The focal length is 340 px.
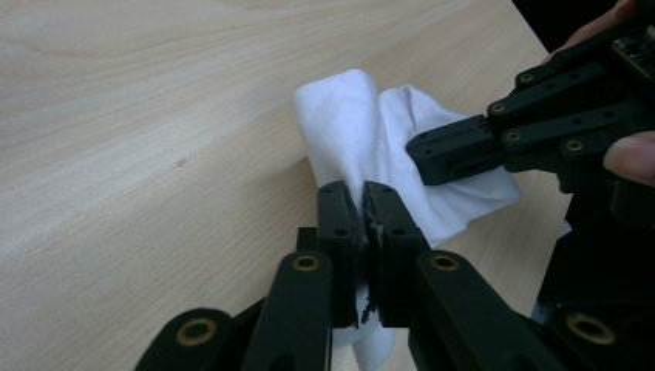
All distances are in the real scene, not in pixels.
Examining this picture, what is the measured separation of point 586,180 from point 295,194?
120 millimetres

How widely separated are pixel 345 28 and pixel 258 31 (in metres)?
0.063

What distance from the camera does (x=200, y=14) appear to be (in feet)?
0.524

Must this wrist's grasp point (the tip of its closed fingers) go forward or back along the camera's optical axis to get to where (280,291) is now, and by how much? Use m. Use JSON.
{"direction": "back", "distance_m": 0.053}

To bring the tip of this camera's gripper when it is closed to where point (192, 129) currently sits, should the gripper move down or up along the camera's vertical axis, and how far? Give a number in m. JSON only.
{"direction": "up", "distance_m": 0.031}

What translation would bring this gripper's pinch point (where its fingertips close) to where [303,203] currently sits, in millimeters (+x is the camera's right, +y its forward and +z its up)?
(-21, 41, -1)

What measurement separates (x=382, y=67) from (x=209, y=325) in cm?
19.8

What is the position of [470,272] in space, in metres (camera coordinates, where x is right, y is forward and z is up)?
(0.028, 0.065, -0.017)

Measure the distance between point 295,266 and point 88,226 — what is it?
3.33 inches

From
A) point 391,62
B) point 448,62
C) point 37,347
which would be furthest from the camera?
point 448,62

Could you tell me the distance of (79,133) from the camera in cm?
11.8

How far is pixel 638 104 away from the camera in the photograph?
127 millimetres

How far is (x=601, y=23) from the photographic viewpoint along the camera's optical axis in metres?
0.150

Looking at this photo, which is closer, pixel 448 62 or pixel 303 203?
pixel 303 203

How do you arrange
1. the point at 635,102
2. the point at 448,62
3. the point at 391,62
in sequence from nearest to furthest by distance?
the point at 635,102 < the point at 391,62 < the point at 448,62

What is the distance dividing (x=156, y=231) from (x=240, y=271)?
0.034 m

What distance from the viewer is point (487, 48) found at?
0.304 m

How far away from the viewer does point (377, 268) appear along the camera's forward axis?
0.080m

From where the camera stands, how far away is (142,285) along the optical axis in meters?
0.113

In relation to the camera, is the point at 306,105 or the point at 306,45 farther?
the point at 306,45

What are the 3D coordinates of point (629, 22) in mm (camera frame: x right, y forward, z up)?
(127, 140, 69)

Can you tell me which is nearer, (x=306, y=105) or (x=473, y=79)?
(x=306, y=105)

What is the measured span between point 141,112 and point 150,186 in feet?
0.102

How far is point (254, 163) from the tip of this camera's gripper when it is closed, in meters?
0.058

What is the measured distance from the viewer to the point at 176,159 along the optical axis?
13.2 centimetres

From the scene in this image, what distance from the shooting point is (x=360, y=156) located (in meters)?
0.112

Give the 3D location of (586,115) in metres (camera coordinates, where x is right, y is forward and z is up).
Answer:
(0.104, 0.134, 0.029)
